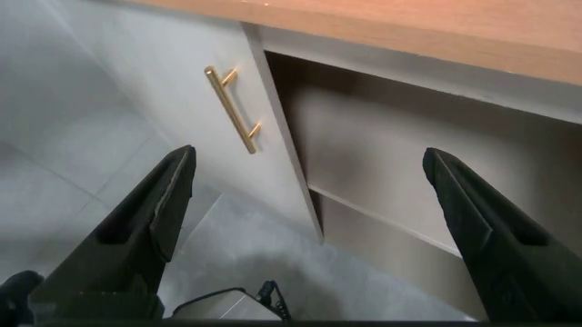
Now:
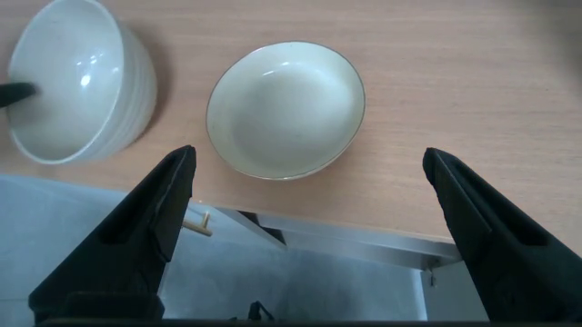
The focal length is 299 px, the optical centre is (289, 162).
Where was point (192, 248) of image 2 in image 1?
[226, 215]
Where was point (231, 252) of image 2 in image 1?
[263, 232]
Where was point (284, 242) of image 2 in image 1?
[322, 229]
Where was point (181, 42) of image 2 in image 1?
out of view
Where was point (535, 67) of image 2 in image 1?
out of view
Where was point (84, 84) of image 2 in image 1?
out of view
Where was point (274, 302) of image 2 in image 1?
[291, 299]
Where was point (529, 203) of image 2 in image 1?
out of view
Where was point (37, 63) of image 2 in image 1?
out of view
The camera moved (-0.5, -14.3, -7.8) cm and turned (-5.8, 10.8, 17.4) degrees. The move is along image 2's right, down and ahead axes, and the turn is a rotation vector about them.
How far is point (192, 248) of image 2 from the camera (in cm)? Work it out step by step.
In image 1: (226, 215)
Lens distortion: small
Without the rotation = (226, 215) rotated by (5.8, -10.8, -17.4) degrees = (182, 212)
Parallax in y = 212 - 248 = -36 px
Pixels from centre = 212 - 162 = 50 px
Depth = (focal length * move down - pixels from centre * move ahead) / parallax = (299 * (-14.3) - 50 * (-7.8)) / (-36) = (-4275.7 - (-390)) / (-36) = -3885.7 / (-36) = 107.9 cm
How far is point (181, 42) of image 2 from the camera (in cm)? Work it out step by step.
In image 1: out of view, so can't triangulate
Estimated depth ~ 35.6 cm
